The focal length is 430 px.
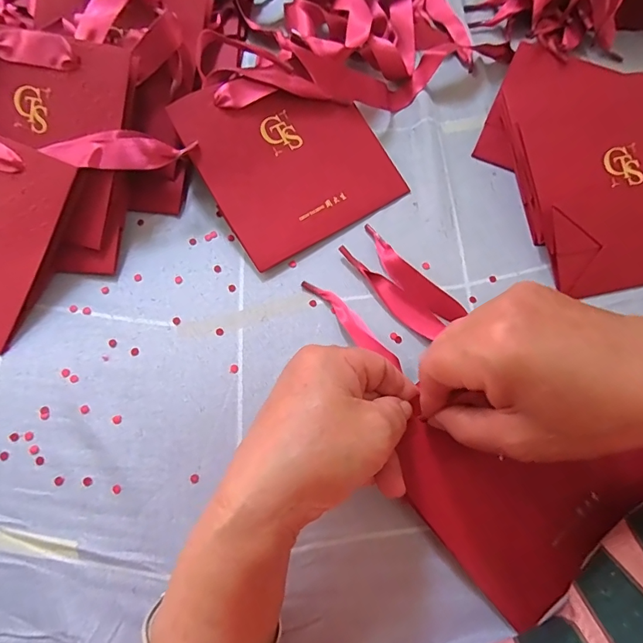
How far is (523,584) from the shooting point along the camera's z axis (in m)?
0.242

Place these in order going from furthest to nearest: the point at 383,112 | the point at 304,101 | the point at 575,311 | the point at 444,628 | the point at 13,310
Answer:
the point at 383,112
the point at 304,101
the point at 13,310
the point at 444,628
the point at 575,311

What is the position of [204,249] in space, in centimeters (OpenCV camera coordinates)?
(-8.9, -5.4, 32.8)

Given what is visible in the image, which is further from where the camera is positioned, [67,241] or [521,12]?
[521,12]

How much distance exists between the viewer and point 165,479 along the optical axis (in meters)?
0.266

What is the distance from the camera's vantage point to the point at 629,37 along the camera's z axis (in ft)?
1.336

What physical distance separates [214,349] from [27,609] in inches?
6.95

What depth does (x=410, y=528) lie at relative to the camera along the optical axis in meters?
0.258

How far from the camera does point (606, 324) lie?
0.187 meters

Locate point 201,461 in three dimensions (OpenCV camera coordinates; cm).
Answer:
(-7.5, 8.7, 26.9)

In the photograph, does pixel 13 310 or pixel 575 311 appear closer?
pixel 575 311

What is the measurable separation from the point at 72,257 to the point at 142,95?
13.8cm

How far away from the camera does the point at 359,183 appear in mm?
339

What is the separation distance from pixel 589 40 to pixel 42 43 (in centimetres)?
46.6

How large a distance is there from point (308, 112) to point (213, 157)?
0.283 ft

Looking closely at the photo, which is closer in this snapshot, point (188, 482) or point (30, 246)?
point (188, 482)

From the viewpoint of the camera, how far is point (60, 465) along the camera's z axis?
0.270 meters

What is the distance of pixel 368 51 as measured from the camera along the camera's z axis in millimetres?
374

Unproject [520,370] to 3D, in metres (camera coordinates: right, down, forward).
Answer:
(0.082, 0.020, 0.177)

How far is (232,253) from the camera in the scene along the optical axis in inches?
12.85

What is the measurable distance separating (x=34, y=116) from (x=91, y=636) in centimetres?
33.9

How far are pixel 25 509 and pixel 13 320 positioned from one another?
0.127 m

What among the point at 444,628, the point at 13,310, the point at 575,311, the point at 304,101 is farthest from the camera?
the point at 304,101
